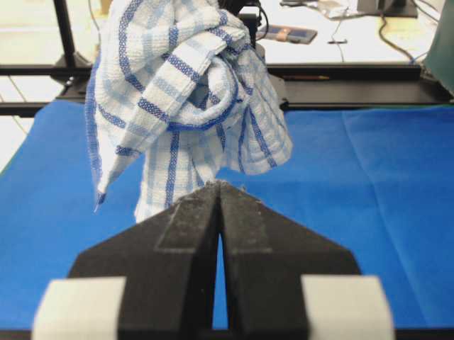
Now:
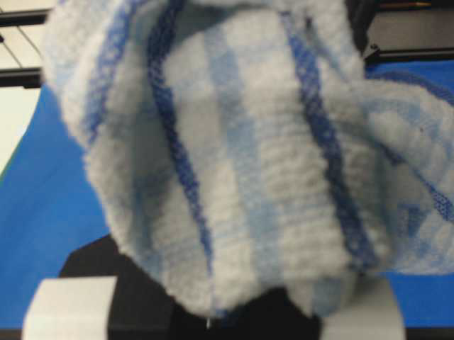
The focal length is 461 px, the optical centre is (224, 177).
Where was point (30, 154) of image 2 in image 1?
[26, 157]
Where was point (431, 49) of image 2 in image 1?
[324, 103]
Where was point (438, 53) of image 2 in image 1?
[329, 106]
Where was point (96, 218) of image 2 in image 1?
[77, 196]
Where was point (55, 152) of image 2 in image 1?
[45, 156]
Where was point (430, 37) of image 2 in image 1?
[326, 97]
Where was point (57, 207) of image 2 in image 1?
[47, 189]
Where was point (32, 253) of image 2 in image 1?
[28, 216]
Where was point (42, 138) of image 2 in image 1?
[35, 148]
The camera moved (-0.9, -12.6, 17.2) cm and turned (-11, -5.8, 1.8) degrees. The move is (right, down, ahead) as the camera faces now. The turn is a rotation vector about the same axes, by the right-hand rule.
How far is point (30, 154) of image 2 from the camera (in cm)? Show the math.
In image 1: (26, 157)
Lens distortion: small
Without the rotation = (26, 157) rotated by (11, 5.8, -1.8) degrees = (73, 74)
Parallax in y = 74 − 154 = -80 px
Pixels from centre = 74 − 177 = -103 px
Depth = (focal length × move down − pixels from centre × move ahead) / parallax = (461 × (-12.6) − (-103) × 17.2) / (-80) = (-5808.6 − (-1771.6)) / (-80) = -4037 / (-80) = 50.5 cm
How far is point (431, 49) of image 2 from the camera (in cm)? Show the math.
In image 1: (324, 103)
Lens distortion: small
Without the rotation = (324, 103) rotated by (11, 5.8, -1.8) degrees = (377, 0)
Parallax in x = 377 − 431 = -54 px
Pixels from centre = 377 − 224 = 153 px
Depth = (focal length × move right − pixels from centre × move ahead) / parallax = (461 × (-0.9) − 153 × 17.2) / (-54) = (-414.9 − 2631.6) / (-54) = -3046.5 / (-54) = 56.4 cm
